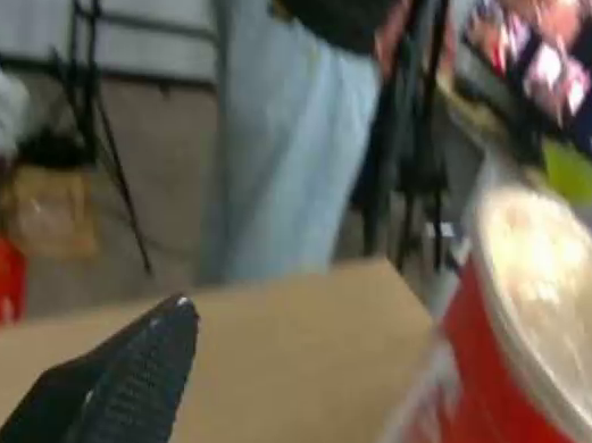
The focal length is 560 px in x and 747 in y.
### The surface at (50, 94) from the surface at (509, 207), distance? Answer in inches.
86.5

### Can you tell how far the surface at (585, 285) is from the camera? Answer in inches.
12.9

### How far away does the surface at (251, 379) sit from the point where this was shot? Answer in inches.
22.8

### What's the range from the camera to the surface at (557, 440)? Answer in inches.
8.9

